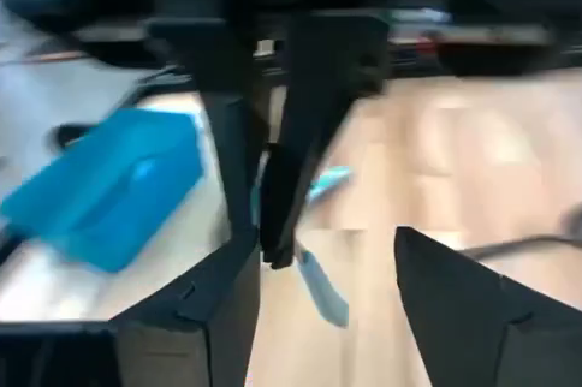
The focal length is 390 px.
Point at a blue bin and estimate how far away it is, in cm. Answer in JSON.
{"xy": [96, 201], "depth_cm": 45.1}
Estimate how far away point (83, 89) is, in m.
2.77
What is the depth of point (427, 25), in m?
0.12
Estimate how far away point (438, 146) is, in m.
0.43
